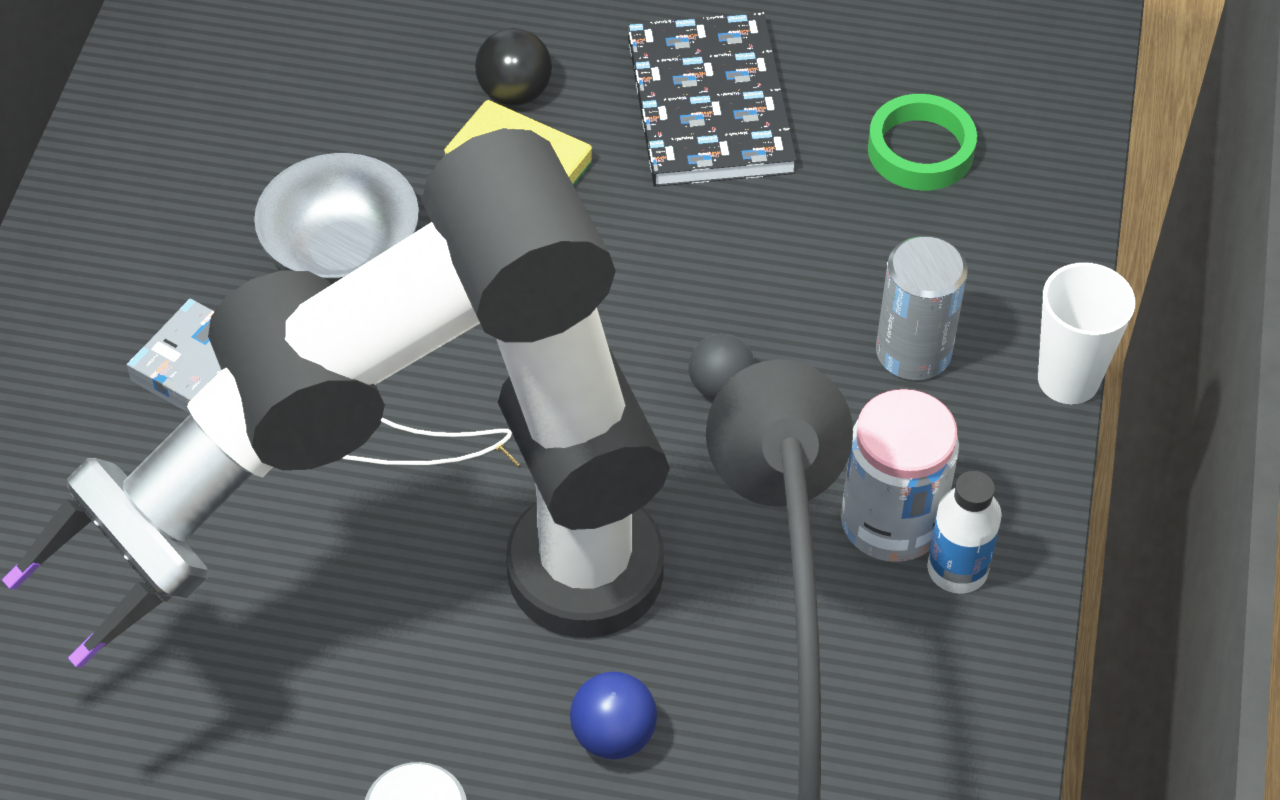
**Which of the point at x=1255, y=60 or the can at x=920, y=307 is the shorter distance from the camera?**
Closer: the can at x=920, y=307

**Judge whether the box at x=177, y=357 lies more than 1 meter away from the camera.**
yes

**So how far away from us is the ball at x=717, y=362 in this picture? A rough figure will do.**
I'd estimate 2.0 meters.

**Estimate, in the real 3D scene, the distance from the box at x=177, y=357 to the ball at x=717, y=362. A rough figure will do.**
Just about 0.5 meters.

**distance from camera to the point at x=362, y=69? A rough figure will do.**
It's 2.3 meters away.

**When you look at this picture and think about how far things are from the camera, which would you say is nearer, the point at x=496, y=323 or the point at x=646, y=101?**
It looks like the point at x=496, y=323 is nearer.

